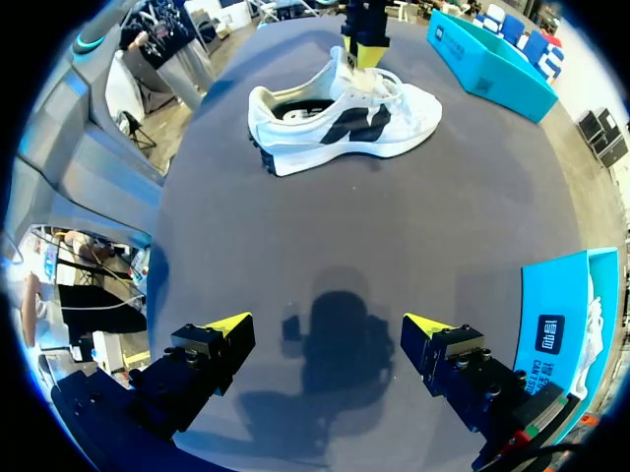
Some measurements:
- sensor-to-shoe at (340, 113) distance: 0.201 m
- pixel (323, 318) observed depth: 0.237 m
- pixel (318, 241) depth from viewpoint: 0.258 m
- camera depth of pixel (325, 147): 0.248 m
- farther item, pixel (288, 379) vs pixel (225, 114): Pixel (225, 114)
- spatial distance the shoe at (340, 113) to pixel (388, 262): 0.185 m
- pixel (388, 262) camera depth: 0.247 m
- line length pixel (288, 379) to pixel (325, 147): 0.305 m
